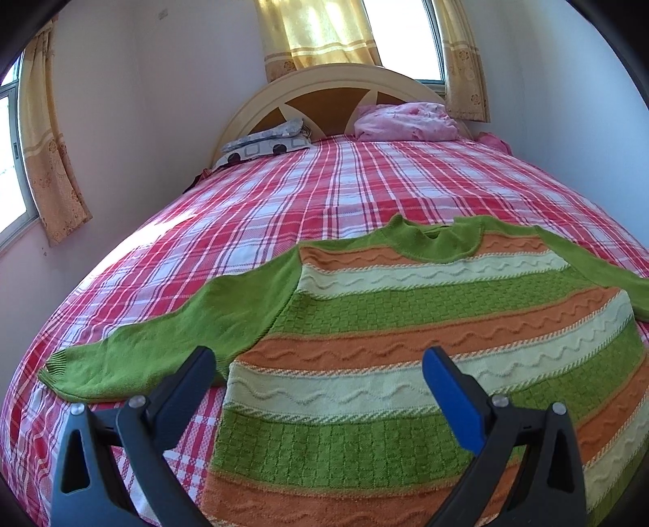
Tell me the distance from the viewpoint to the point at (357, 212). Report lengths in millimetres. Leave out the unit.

401

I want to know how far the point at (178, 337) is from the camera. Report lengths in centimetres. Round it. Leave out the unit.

23

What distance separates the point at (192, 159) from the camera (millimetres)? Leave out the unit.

1639

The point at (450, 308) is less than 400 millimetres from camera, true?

Yes.

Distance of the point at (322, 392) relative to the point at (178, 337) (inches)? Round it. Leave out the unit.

7

